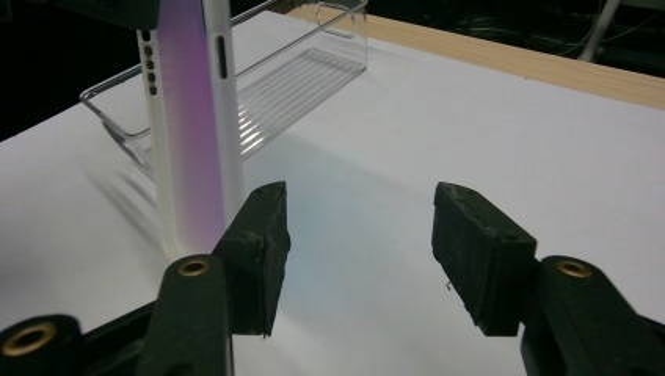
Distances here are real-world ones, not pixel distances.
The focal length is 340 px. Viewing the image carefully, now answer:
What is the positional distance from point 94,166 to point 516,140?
0.383 meters

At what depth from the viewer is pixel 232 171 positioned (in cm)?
14.4

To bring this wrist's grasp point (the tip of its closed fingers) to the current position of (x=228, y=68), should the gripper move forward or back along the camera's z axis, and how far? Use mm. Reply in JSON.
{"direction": "forward", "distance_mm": 19}

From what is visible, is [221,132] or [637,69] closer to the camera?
[221,132]

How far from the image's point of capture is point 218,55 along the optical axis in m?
0.128

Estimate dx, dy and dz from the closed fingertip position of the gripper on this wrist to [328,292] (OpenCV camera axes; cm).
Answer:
(-1.1, 5.9, 10.1)

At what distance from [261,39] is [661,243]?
461 millimetres

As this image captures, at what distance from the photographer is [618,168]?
0.251m

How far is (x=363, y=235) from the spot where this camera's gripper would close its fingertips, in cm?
13.0

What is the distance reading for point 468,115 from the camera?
311mm

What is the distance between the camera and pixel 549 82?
0.361 meters

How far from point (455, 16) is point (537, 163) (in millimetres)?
1768

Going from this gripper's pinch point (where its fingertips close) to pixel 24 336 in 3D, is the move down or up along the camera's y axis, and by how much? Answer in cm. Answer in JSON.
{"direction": "down", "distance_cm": 1.8}

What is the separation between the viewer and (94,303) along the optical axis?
0.742 feet

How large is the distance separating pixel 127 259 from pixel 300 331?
0.143 metres

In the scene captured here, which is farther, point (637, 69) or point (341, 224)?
point (637, 69)

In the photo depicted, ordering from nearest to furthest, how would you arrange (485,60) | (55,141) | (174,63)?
(174,63) < (55,141) < (485,60)

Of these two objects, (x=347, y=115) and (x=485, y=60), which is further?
(x=485, y=60)

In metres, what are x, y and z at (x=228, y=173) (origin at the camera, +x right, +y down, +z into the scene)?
(-0.044, -0.006, 0.144)

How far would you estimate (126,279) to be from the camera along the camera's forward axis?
0.774ft

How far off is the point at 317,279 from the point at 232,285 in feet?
0.494

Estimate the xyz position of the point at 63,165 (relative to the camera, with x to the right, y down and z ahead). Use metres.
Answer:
(-0.262, -0.022, 0.330)

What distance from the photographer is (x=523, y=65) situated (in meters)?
0.389

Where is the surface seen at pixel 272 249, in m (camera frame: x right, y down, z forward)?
(-0.014, 0.015, 0.082)

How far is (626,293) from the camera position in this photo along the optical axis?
0.631 feet

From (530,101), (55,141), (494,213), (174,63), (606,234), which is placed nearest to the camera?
(494,213)

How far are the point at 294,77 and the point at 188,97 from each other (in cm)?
23.9
